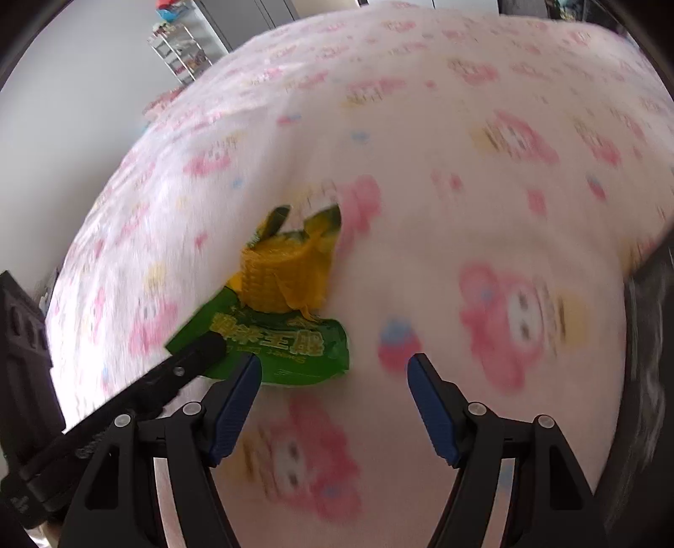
Which is closer: the spot at (217, 125), the spot at (341, 156)? Answer: spot at (341, 156)
Which is farther out, the pink patterned cloth at pixel (463, 189) or the spot at (430, 388)? Answer: pink patterned cloth at pixel (463, 189)
depth of the spot at (241, 124)
(Unit: cm) Digits only. Answer: 31.5
Quick check: how far is the spot at (148, 121) from the spot at (261, 303) in cm? Digits only. Answer: 218.0
Compute the depth of the spot at (261, 303) in camera coordinates. (Unit: cm) Digits only. Answer: 15.7
Find which of the spot at (174, 311) and the spot at (148, 121) lies farther from the camera. Answer: spot at (148, 121)
What is the true 3D distance from the spot at (341, 156) to the pink patterned cloth at pixel (463, 189) in cm? Digits only. Answer: 11.9
